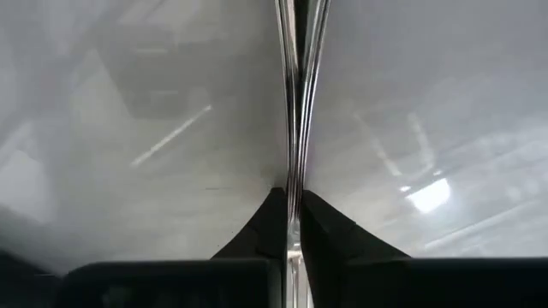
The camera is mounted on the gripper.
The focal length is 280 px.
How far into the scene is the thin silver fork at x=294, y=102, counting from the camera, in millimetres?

85 millimetres

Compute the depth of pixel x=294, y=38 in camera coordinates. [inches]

2.9 inches

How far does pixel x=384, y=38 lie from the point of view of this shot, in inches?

3.0 inches

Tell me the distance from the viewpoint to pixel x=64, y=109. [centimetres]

8.0 centimetres

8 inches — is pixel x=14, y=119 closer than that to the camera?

yes

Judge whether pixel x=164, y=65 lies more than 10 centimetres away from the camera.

no

